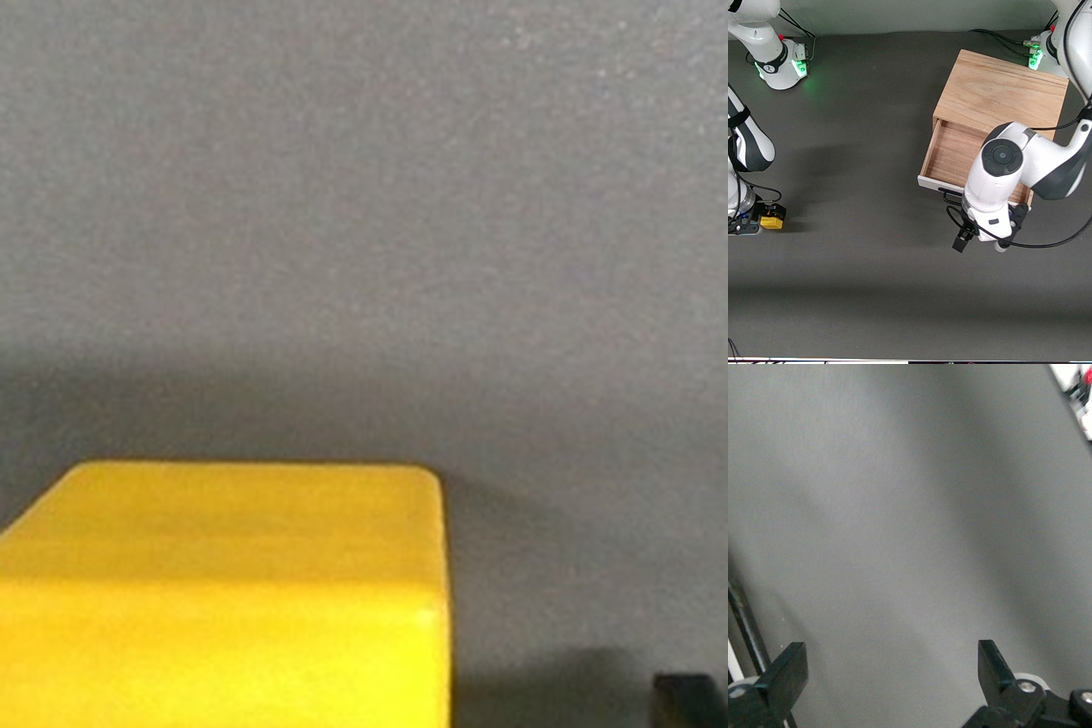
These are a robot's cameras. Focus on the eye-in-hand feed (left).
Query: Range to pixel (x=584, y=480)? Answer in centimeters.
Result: 16.3 cm
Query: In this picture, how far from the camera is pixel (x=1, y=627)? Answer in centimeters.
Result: 11.2 cm
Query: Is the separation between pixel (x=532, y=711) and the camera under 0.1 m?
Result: No
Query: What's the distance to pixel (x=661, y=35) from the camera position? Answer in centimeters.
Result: 15.4 cm
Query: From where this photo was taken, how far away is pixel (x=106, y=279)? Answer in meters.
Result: 0.160 m
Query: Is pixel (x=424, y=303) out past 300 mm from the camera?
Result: No
